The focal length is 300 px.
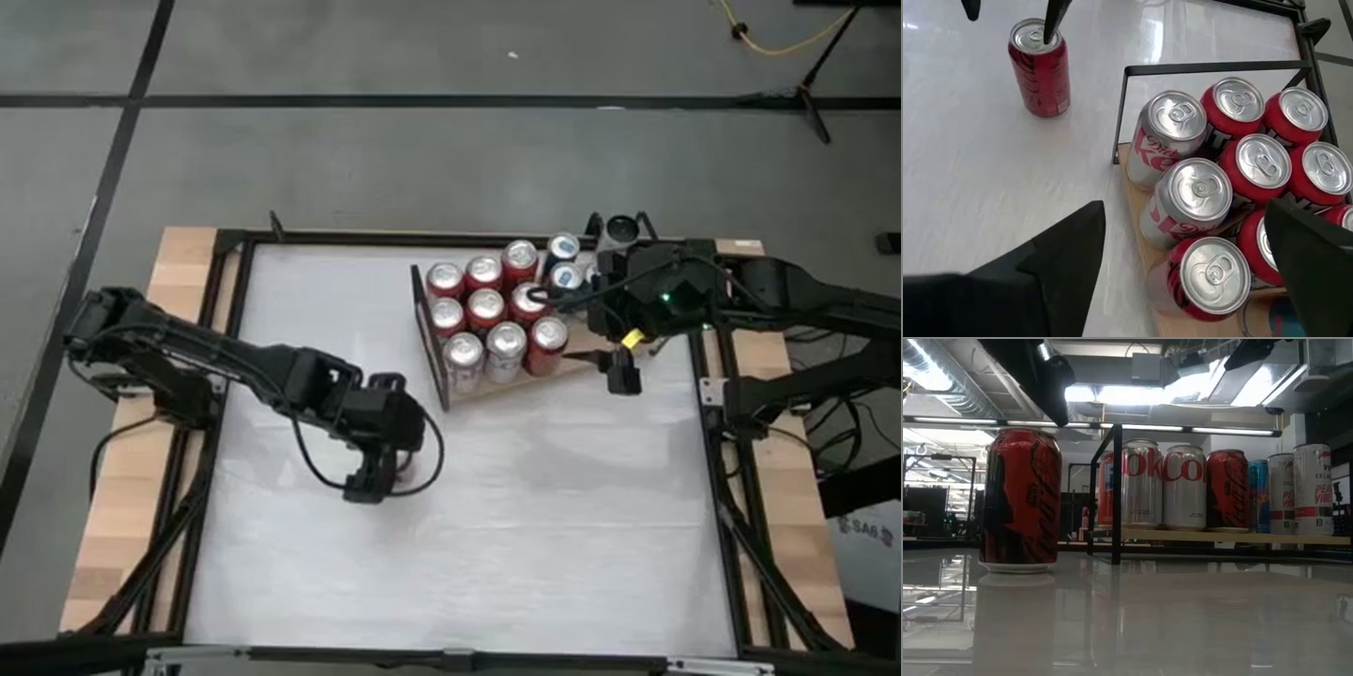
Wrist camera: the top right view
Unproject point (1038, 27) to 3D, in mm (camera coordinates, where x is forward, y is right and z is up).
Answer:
(344, -97, 155)

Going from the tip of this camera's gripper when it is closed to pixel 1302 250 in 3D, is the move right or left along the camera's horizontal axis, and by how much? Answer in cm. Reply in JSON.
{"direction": "right", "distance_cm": 2.9}

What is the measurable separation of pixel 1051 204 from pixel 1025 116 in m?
0.140

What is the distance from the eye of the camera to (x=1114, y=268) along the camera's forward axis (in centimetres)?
37.8

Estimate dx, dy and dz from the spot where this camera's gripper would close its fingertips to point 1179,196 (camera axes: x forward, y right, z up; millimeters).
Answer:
(135, 21, -3)

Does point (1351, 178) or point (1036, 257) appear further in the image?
point (1351, 178)

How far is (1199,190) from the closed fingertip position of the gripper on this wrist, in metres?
0.142

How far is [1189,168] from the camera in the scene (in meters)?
0.253

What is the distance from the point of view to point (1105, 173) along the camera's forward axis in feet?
1.413

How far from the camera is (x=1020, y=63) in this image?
1.135ft

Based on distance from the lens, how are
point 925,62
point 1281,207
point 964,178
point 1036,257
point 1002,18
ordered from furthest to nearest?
point 1002,18, point 925,62, point 964,178, point 1281,207, point 1036,257

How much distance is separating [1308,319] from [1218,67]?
0.255m

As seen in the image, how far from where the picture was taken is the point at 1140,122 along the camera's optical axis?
286 mm

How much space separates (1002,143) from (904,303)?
1.384 feet

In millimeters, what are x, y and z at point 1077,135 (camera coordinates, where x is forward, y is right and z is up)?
(451, -71, 48)

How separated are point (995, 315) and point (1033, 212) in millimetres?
366

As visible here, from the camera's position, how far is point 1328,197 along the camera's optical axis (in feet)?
0.853

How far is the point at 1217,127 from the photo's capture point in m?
0.288

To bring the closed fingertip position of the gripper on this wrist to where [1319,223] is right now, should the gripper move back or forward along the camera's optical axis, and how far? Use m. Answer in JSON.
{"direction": "back", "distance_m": 0.023}

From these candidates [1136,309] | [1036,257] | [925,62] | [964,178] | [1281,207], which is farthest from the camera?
[925,62]

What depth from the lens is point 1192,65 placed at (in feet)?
0.930

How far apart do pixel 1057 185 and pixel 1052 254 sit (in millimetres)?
354

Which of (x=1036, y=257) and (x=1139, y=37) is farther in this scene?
(x=1139, y=37)

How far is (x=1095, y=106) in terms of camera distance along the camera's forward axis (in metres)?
0.476

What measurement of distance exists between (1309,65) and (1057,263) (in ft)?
1.138

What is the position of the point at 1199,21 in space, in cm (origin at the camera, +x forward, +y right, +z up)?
(59.3, 14.3, 29.3)

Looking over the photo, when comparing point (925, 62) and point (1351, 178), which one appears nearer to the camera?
point (1351, 178)
